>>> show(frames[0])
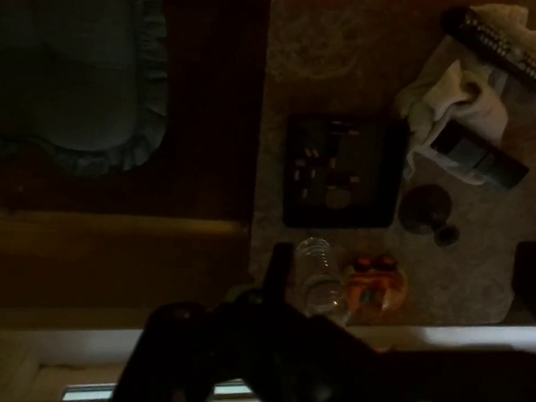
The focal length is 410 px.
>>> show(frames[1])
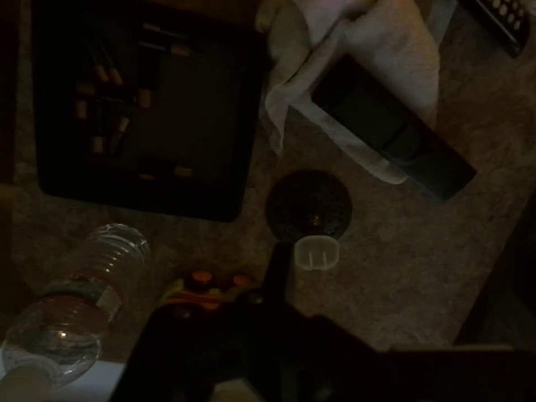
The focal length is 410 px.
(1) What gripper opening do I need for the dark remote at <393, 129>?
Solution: Roughly 0.05 meters.
